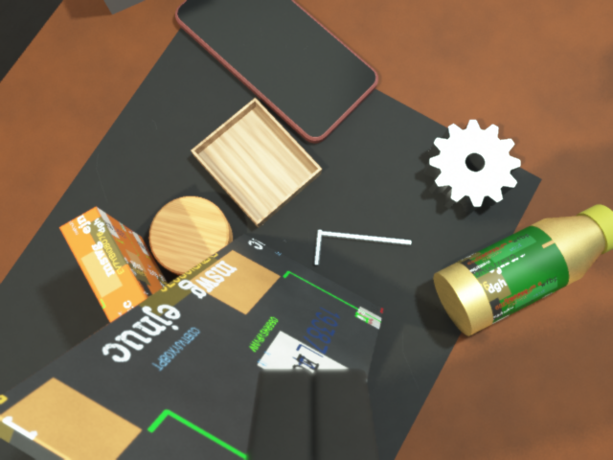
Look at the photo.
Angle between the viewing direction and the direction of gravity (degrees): 12
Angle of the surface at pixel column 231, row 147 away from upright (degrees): 90
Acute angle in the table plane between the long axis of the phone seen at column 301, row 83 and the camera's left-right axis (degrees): 44
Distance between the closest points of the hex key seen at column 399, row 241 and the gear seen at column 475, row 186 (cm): 3.5
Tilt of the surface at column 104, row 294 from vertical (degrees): 90
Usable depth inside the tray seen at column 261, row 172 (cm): 1.0
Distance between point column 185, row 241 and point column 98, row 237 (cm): 7.3
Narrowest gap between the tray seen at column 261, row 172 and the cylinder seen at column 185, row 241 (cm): 1.3
